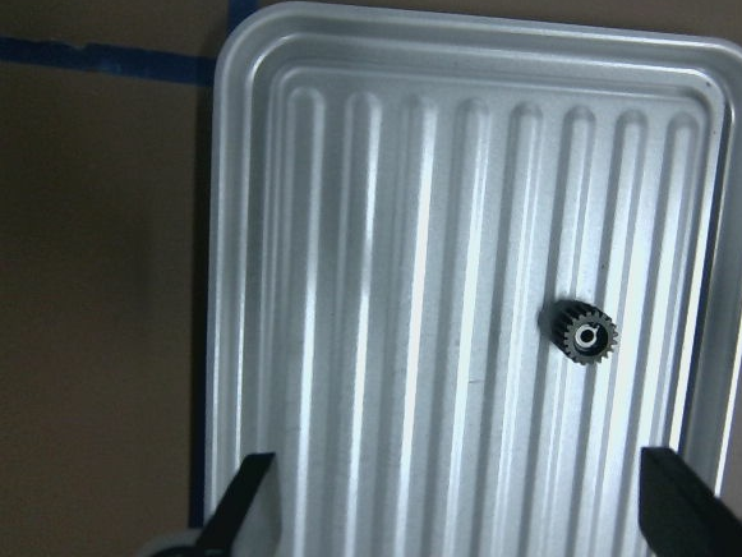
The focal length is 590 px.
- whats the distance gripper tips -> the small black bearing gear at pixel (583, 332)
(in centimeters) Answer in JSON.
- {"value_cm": 8.6}
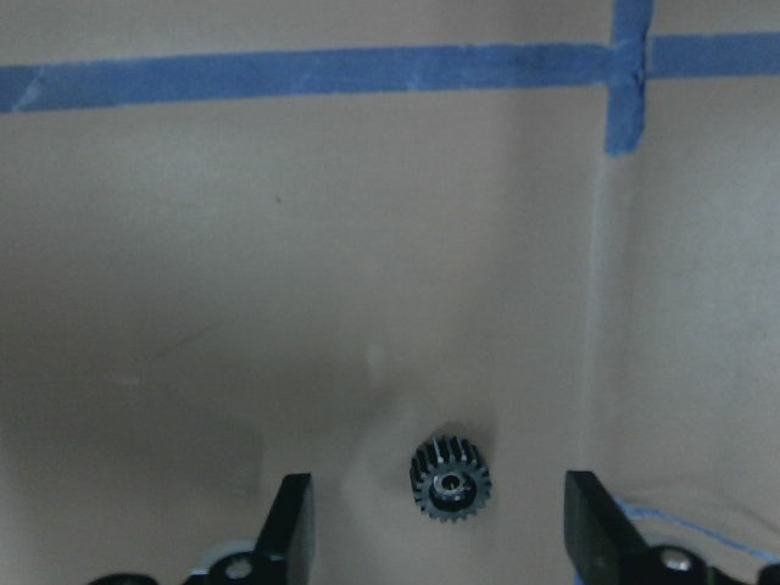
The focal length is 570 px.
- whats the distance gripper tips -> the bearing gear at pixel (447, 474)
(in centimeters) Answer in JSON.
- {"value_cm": 0.9}
